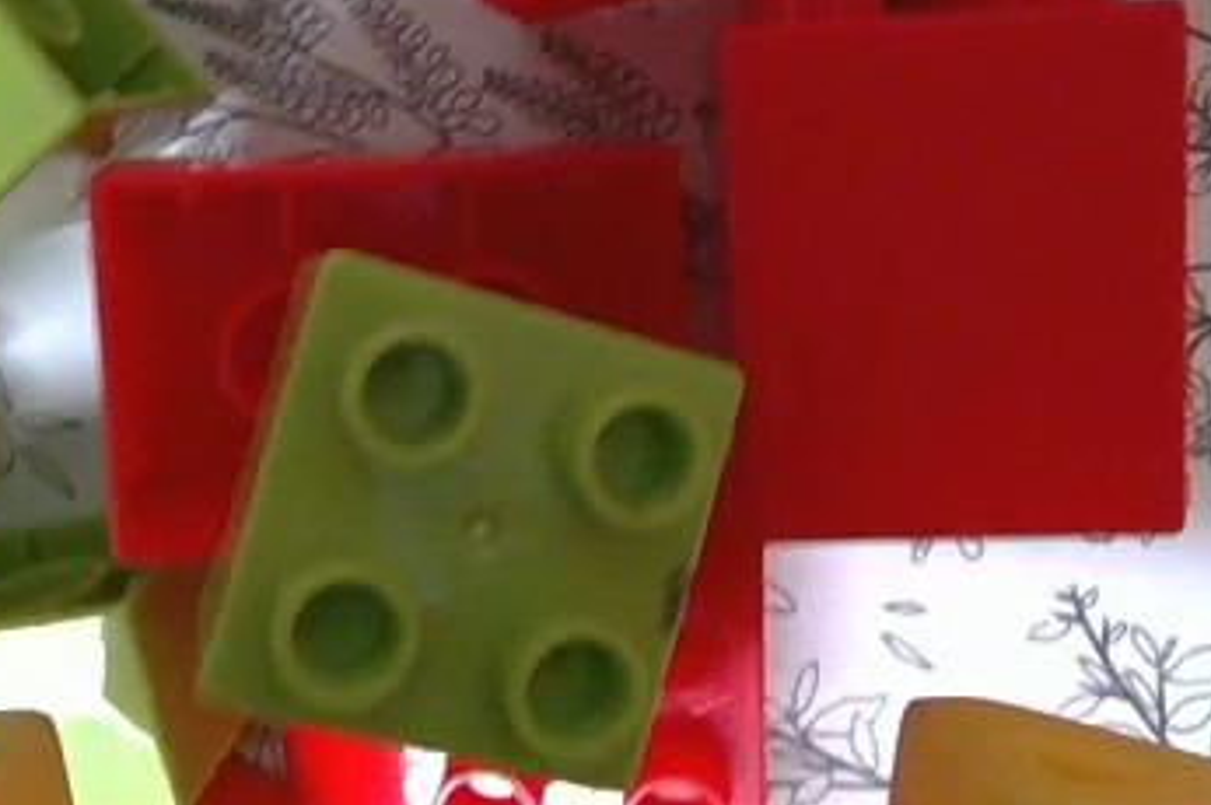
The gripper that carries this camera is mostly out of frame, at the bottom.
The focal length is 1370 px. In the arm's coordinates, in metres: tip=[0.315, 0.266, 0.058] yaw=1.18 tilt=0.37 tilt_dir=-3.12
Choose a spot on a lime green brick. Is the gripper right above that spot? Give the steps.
Lime green brick: pixel (474, 509)
Where the gripper would land: (482, 768)
Offset right in the image ≈ 0.000 m
Offset up in the image ≈ 0.018 m
Image right, in the arm's axes = (cos(yaw), sin(yaw)) = (cos(1.18), sin(1.18)) = (0.381, 0.925)
Image up, in the arm's axes = (-sin(yaw), cos(yaw)) = (-0.925, 0.381)
Move = offset right × image right + offset up × image up = 0.000 × (0.381, 0.925) + 0.018 × (-0.925, 0.381) = (-0.017, 0.007) m
Goal = tip + move = (0.315, 0.266) + (-0.017, 0.007) = (0.298, 0.273) m
Distance to move = √((-0.017)² + 0.007²) = 0.018 m
Lined up (within 0.02 m)? 0.018 < 0.02, so yes
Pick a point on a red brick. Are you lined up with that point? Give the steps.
Red brick: pixel (173, 355)
Where the gripper would land: (482, 768)
Offset right in the image ≈ -0.028 m
Offset up in the image ≈ 0.025 m
Image right, in the arm's axes = (cos(yaw), sin(yaw)) = (cos(1.18), sin(1.18)) = (0.381, 0.925)
Image up, in the arm's axes = (-sin(yaw), cos(yaw)) = (-0.925, 0.381)
Move = offset right × image right + offset up × image up = -0.028 × (0.381, 0.925) + 0.025 × (-0.925, 0.381) = (-0.034, -0.016) m
Goal = tip + move = (0.315, 0.266) + (-0.034, -0.016) = (0.281, 0.250) m
Distance to move = √((-0.034)² + (-0.016)²) = 0.038 m
Lined up (within 0.02 m)? 0.038 ≥ 0.02, so no
